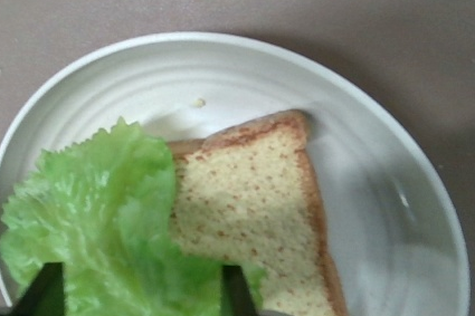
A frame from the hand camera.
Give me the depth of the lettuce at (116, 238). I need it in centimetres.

16.8

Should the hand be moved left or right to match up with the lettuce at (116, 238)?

left

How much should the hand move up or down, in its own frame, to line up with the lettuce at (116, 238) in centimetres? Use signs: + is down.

-1.7

